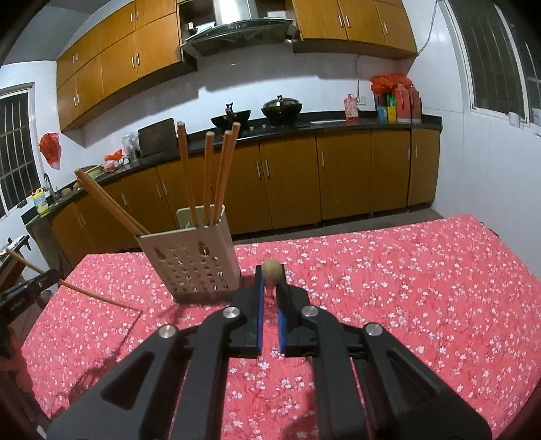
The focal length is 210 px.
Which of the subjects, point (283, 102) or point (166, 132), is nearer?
point (283, 102)

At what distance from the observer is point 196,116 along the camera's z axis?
1.656 meters

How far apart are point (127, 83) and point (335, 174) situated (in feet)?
6.055

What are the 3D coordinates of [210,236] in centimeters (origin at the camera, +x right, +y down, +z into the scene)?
(-7.4, 1.9, 24.9)

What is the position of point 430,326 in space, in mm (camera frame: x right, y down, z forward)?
(223, 146, 195)

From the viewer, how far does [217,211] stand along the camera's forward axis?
0.764 ft

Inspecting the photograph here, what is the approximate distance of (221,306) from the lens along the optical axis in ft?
1.001

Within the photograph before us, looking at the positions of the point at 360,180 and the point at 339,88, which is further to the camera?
the point at 339,88

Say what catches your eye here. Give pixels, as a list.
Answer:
- white wall (490, 169)

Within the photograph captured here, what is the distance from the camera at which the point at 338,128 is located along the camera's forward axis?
1238 mm

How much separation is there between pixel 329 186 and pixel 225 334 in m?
1.468

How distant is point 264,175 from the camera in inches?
54.52

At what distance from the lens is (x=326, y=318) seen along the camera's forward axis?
70mm

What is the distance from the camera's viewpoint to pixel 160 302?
12.57 inches

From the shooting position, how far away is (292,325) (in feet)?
0.233

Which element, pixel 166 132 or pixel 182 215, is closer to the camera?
pixel 182 215

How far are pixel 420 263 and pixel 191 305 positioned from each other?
41.5 centimetres

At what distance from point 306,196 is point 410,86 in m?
1.470
